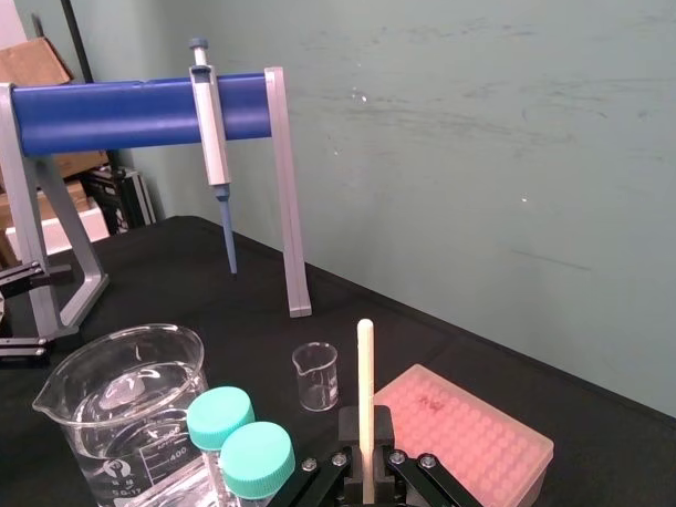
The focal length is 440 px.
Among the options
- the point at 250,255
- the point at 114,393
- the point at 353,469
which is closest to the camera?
the point at 353,469

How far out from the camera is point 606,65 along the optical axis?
0.534m

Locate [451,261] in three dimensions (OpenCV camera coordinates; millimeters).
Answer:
(211, 16, 806)

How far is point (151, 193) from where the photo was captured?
171.8cm

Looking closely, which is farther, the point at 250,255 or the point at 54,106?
the point at 250,255

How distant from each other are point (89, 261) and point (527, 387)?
1.842 ft

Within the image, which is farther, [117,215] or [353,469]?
[117,215]

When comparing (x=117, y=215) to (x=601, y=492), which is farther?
(x=117, y=215)

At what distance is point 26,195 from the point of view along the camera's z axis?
1.477ft

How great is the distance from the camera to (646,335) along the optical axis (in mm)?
608

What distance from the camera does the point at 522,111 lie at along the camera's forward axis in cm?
62.3

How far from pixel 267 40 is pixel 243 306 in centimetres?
65.1

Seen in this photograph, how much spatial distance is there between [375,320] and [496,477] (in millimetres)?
260

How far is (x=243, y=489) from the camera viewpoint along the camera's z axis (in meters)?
0.193

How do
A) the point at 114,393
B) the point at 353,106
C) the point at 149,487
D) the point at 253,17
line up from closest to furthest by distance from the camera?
the point at 149,487 < the point at 114,393 < the point at 353,106 < the point at 253,17

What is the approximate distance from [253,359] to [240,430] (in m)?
0.248

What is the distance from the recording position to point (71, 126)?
45.2cm

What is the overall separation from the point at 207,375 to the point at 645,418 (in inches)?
15.67

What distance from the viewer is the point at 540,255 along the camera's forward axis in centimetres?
67.8

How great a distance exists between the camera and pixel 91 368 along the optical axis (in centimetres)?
29.2

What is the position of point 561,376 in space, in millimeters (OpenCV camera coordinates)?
(211, 117, 407)

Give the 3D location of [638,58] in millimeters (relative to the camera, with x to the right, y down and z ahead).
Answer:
(353, -229, 510)

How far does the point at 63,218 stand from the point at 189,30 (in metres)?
0.789
